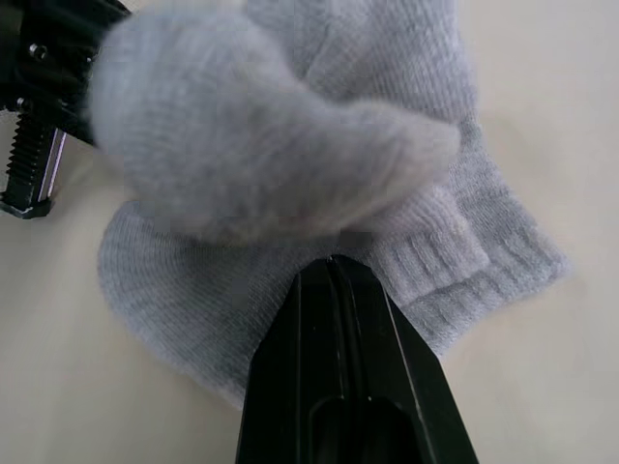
What depth would a depth sensor at the camera report for the point at (486,154)?
A. 5.7 cm B. 2.0 cm C. 9.8 cm D. 3.4 cm
C
What depth would a depth sensor at the camera report for the point at (245,316)?
A. 8.7 cm B. 5.8 cm
A
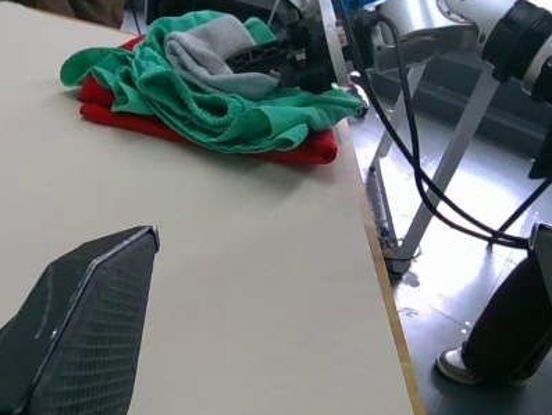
What depth would a depth sensor at the camera report for the point at (118,61)?
A. 46.7 cm B. 26.4 cm
A
What depth would a depth sensor at the camera report for the point at (349,334)?
A. 119.8 cm B. 30.9 cm C. 235.8 cm D. 60.9 cm
B
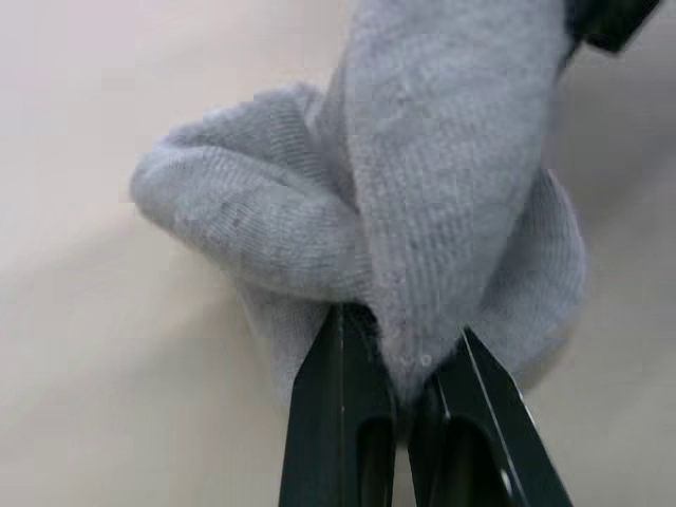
What depth would a depth sensor at the camera report for the point at (468,260)?
A. 11.5 cm B. 6.1 cm C. 1.7 cm D. 3.2 cm
B
What depth would a depth sensor at the camera report for the point at (293,204)?
A. 7.5 cm B. 15.0 cm
A
